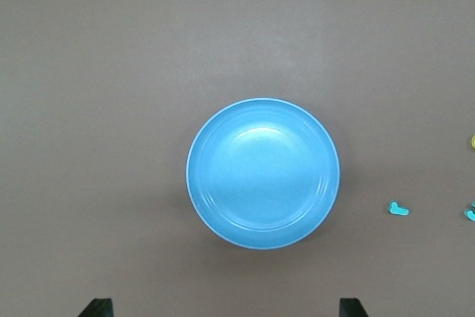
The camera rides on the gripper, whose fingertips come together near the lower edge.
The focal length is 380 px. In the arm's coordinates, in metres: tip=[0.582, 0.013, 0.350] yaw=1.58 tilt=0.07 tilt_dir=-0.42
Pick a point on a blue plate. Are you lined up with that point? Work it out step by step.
Blue plate: pixel (262, 161)
Where the gripper would land: (251, 168)
Offset right in the picture ≈ 0.015 m
Offset up in the picture ≈ 0.008 m
Picture right, in the arm's axes = (cos(yaw), sin(yaw)) = (cos(1.58), sin(1.58)) = (-0.009, 1.000)
Picture up, in the arm's axes = (-sin(yaw), cos(yaw)) = (-1.000, -0.009)
Move = offset right × picture right + offset up × picture up = 0.015 × (-0.009, 1.000) + 0.008 × (-1.000, -0.009) = (-0.008, 0.015) m
Goal = tip + move = (0.582, 0.013) + (-0.008, 0.015) = (0.574, 0.028) m
Distance to move = √((-0.008)² + 0.015²) = 0.017 m
Lined up (within 0.02 m)? 0.017 < 0.02, so yes
